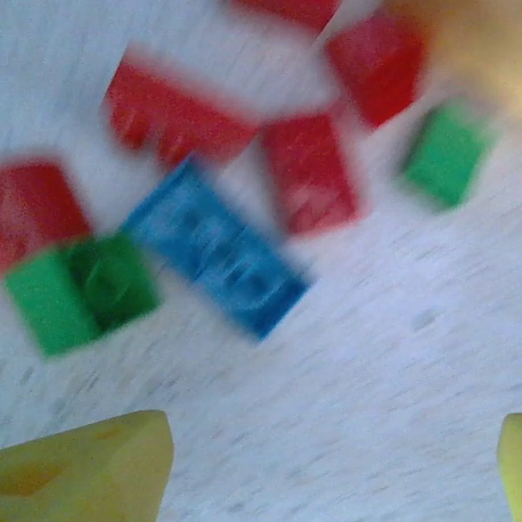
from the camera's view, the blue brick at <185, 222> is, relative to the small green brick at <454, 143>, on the left.
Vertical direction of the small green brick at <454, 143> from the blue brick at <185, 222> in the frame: up
